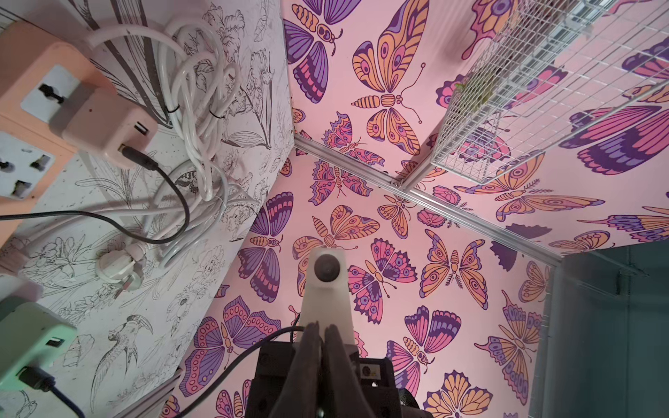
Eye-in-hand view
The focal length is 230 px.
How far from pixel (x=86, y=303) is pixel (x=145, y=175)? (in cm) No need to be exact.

~15 cm

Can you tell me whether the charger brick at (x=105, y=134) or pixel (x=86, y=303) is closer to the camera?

the charger brick at (x=105, y=134)

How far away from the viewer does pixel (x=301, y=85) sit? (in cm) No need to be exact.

~60 cm

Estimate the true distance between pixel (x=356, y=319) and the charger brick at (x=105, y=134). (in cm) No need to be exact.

~69 cm

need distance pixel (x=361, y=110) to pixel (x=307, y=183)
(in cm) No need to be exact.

~30 cm

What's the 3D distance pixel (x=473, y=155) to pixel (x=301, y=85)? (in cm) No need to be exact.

~45 cm

